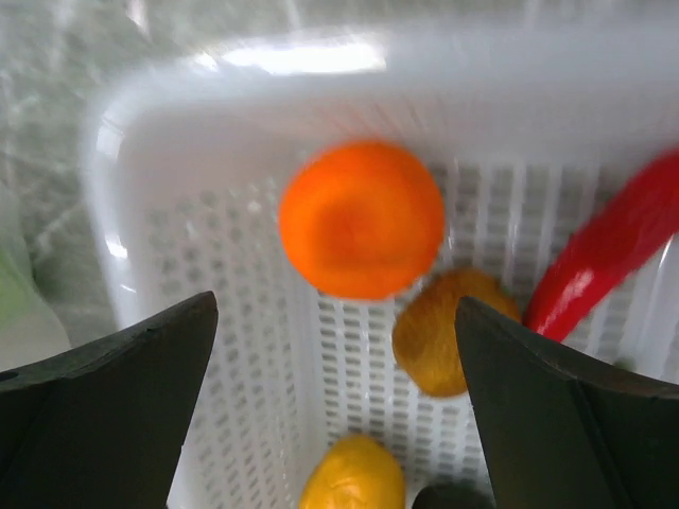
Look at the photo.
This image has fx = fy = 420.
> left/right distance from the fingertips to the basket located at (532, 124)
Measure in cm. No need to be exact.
That's 7 cm to the right.
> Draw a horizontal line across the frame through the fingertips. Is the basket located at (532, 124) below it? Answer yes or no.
No.
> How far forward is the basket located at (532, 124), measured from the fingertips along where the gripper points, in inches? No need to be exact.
It's 2 in.
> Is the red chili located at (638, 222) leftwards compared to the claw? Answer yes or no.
no
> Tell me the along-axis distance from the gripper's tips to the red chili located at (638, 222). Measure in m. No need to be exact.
0.04 m more.
